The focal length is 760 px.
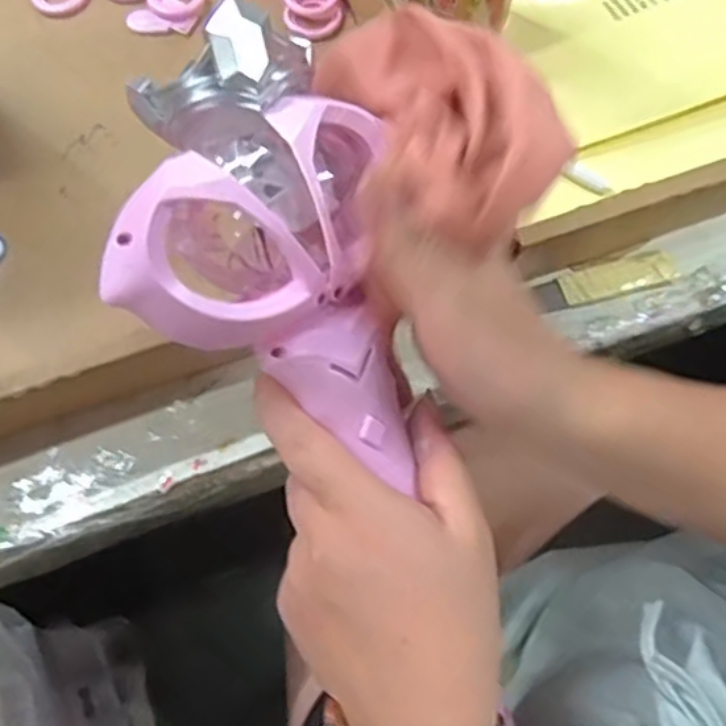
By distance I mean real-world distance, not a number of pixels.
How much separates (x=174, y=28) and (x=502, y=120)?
309 mm

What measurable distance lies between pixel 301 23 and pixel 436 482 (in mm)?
330

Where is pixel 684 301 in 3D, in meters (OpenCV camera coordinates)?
(0.179, -0.036, 0.433)

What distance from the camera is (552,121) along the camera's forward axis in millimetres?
246

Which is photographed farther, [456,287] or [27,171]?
[27,171]

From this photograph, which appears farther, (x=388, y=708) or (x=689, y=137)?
(x=689, y=137)

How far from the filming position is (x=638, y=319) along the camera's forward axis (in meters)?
0.434

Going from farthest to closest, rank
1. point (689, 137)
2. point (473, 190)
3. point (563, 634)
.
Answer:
point (689, 137) → point (563, 634) → point (473, 190)

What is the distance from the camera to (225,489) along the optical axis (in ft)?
1.285

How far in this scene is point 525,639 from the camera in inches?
16.68

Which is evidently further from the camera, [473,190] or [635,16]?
[635,16]

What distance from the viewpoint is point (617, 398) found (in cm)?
28.2

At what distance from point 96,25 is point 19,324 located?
0.689 ft

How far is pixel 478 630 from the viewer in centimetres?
27.2

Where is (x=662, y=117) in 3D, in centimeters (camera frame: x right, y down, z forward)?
(18.1, -14.9, 45.9)

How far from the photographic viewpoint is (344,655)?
0.269 m

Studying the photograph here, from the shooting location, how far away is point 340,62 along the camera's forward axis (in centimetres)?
28.9

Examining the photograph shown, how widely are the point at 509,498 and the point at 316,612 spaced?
18.3 cm

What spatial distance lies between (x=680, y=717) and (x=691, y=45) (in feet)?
1.267

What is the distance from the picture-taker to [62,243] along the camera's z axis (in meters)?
0.417

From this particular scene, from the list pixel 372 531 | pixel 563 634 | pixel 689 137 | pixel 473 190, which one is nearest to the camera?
pixel 473 190

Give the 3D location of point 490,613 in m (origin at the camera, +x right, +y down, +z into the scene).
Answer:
(0.044, 0.086, 0.276)
